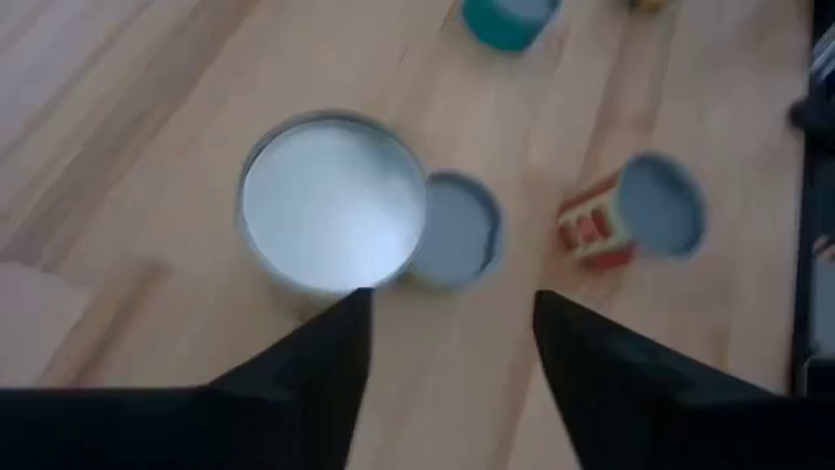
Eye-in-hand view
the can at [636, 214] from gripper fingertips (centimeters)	17.0
